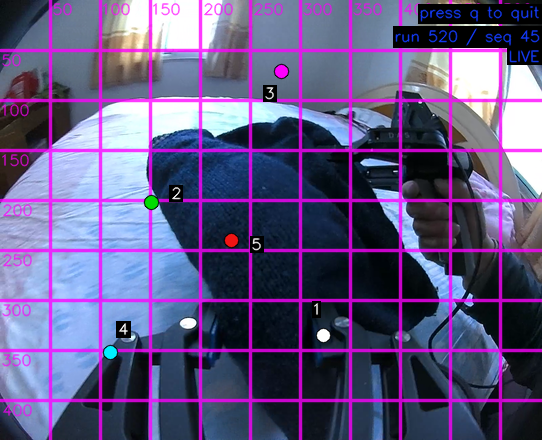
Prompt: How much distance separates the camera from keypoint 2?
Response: 11.5 in

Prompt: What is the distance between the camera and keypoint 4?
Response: 1.9 in

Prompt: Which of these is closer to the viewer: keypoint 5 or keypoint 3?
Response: keypoint 5

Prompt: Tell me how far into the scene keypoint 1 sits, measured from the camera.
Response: 2.8 in

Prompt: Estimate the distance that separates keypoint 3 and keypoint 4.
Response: 91.0 in

